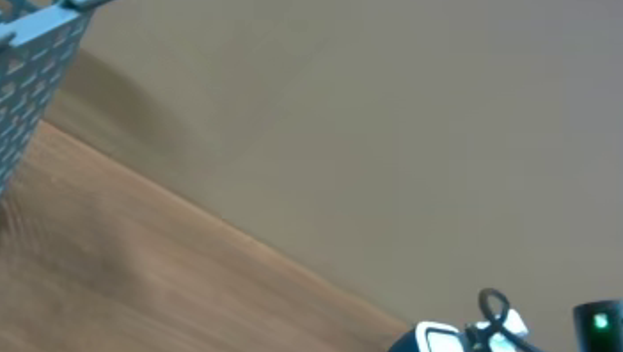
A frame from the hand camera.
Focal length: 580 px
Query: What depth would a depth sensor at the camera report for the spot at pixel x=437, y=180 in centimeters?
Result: 76.2 centimeters
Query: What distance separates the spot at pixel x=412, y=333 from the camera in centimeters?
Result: 67.8 centimeters
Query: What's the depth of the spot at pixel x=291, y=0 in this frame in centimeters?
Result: 67.3 centimeters
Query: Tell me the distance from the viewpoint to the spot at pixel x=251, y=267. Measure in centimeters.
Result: 74.5 centimeters
